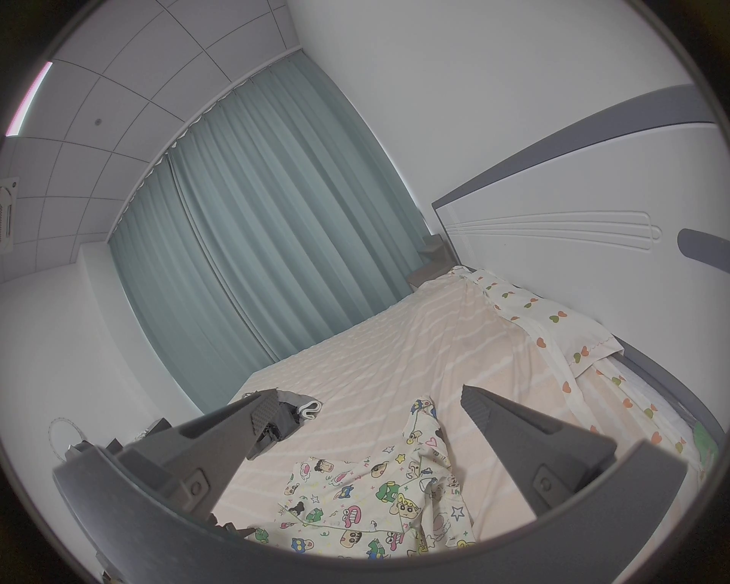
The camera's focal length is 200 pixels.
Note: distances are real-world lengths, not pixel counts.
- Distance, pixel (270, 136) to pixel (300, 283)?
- roughly 1.29 metres
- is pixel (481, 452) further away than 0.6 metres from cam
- No.
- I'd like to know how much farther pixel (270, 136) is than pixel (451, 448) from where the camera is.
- 0.98 metres more distance.
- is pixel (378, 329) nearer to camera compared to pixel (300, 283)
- Yes.
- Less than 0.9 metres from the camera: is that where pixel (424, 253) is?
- No.
